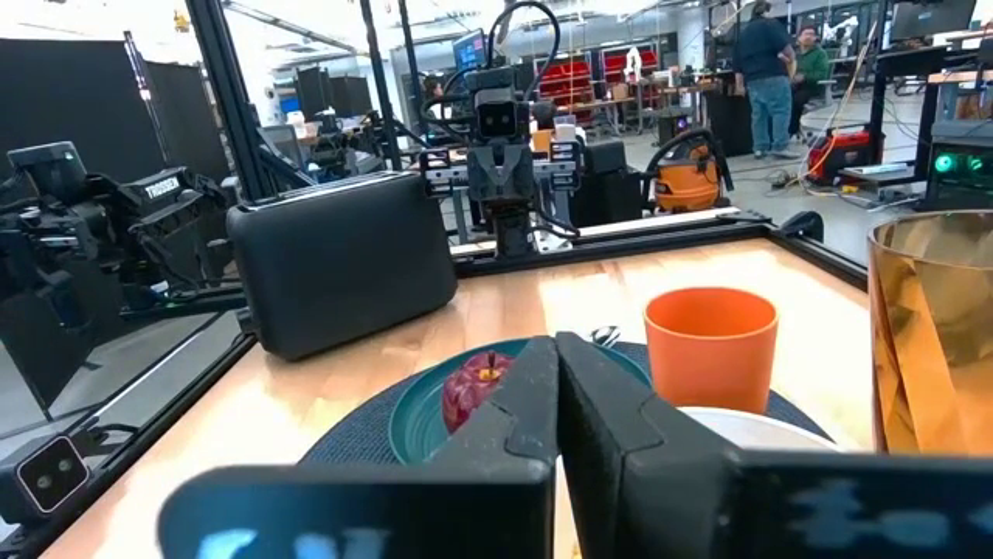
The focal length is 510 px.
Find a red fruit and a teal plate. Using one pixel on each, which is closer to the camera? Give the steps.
Red fruit: at (470, 382), depth: about 31.2 cm
Teal plate: at (419, 434), depth: about 38.2 cm
Compare the depths: 31.2 < 38.2
Closer to the camera: red fruit
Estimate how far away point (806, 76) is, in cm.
439.1
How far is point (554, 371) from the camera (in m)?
0.09
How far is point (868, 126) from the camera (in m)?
3.98
